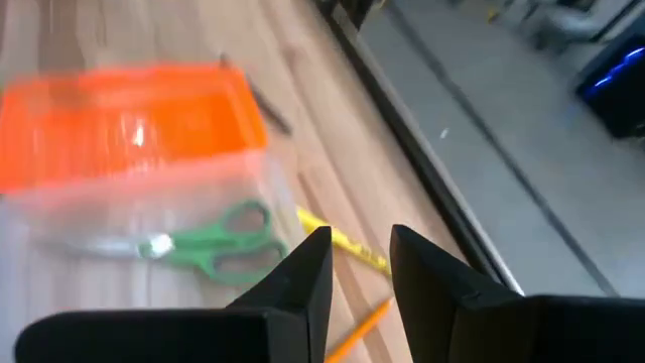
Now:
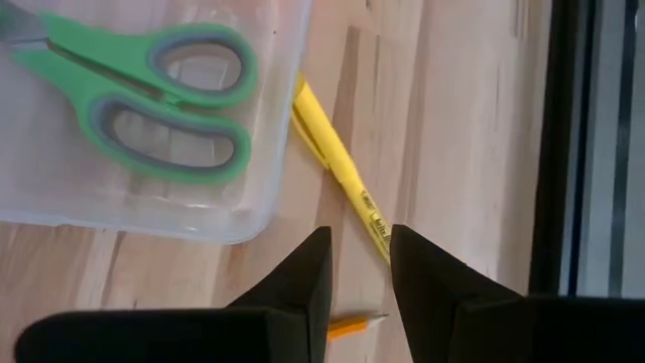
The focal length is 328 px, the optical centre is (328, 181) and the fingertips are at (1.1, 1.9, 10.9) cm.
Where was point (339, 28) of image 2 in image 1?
[293, 177]
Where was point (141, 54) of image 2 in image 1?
[218, 229]
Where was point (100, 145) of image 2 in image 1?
[220, 278]
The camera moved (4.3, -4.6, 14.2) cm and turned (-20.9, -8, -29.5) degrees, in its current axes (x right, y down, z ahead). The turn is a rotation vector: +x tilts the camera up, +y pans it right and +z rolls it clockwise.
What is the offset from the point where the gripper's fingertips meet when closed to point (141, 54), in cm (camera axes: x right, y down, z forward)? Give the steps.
Match in image 1: (218, 229)
Lens distortion: small
Corrected for the turn = (218, 229) rotated by (20.9, 8, 29.5) degrees = (283, 64)
Shift in x = 283 - 141 = 142 px
Pixels from centre = 283 - 328 = -45 px
Depth = (focal length · move right - pixels from centre · move ahead) / shift = (328 · 4.3 - (-45) · 14.2) / 142 = (1410.4 - (-639)) / 142 = 2049.4 / 142 = 14.4 cm
Right of the camera = (x - centre x) · depth / focal length = (141 - 328) · 14.4 / 328 = -8.2 cm
Down from the camera = (y - centre y) · depth / focal length = (54 - 181) · 14.4 / 328 = -5.6 cm
From the fingertips = (right, down, depth) - fingertips = (-8.2, -5.6, 14.4) - (1.1, 1.9, 10.9) = (-9.3, -7.5, 3.5) cm
Between the fingers? no
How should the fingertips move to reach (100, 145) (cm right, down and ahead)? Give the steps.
Match in image 1: (220, 278)
Lens distortion: small
Corrected for the turn = (220, 278) rotated by (20.9, 8, 29.5) degrees = (266, 108)
Shift in x = 266 - 100 = 166 px
Pixels from centre = 266 - 328 = -62 px
Depth = (focal length · move right - pixels from centre · move ahead) / shift = (328 · 4.3 - (-62) · 14.2) / 166 = (1410.4 - (-880.4)) / 166 = 2290.8 / 166 = 13.8 cm
Right of the camera ≈ -9.8 cm
Down from the camera ≈ -1.5 cm
From the fingertips = (right, down, depth) - fingertips = (-9.8, -1.5, 13.8) - (1.1, 1.9, 10.9) = (-10.9, -3.4, 2.9) cm
Between the fingers? no
